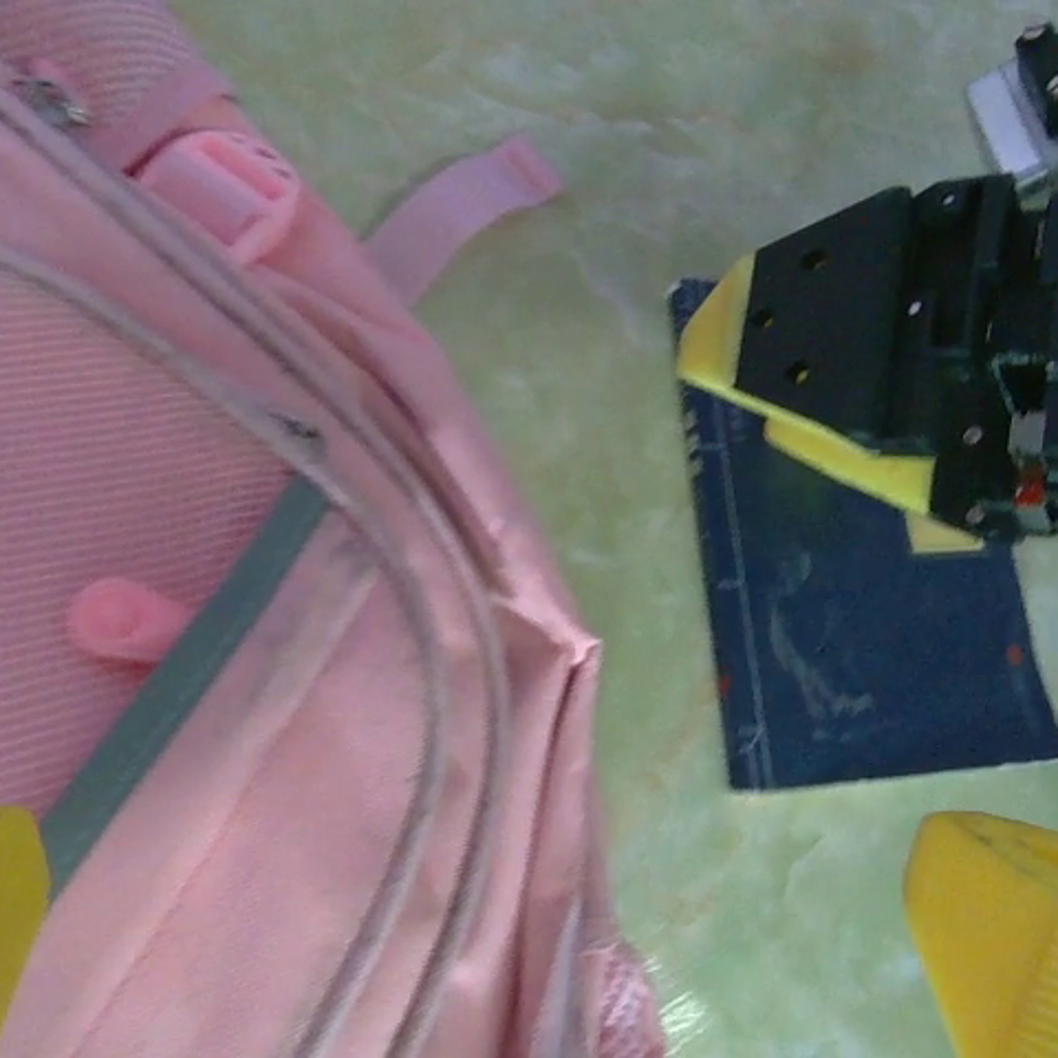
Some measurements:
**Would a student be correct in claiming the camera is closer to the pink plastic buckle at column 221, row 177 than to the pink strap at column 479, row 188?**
yes

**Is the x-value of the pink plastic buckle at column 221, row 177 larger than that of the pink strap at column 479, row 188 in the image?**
no

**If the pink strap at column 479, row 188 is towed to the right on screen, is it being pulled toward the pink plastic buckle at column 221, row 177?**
no

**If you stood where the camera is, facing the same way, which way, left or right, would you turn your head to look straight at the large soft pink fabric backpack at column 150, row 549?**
left

